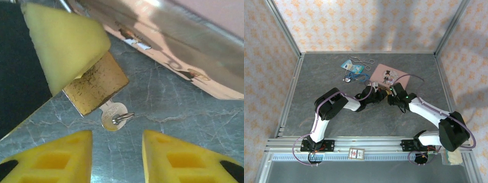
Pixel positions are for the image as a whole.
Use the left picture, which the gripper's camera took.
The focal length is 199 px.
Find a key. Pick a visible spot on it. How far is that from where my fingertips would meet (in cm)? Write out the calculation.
Where the fingertips would meet: pixel (118, 139), depth ~ 9.3 cm
Key: pixel (114, 115), depth ~ 15.2 cm
Forward = object depth - fingertip depth = 15.2 - 9.3 = 5.9 cm
Right of the fingertips ~ -0.3 cm
Down from the fingertips ~ 0.3 cm
Straight-line distance = sqrt(forward**2 + right**2 + down**2) = sqrt(5.9**2 + (-0.3)**2 + 0.3**2) = 5.9 cm
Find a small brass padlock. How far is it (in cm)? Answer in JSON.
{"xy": [97, 82], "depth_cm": 9.6}
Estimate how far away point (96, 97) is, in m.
0.10
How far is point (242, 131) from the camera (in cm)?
14.6
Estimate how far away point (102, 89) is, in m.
0.10
